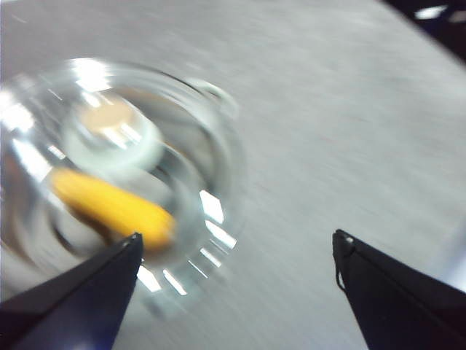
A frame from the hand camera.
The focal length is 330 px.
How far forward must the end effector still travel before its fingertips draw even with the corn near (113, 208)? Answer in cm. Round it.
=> 18 cm
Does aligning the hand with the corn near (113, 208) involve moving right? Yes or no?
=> No
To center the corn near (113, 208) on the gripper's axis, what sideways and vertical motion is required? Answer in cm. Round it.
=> Left by 12 cm, down by 7 cm
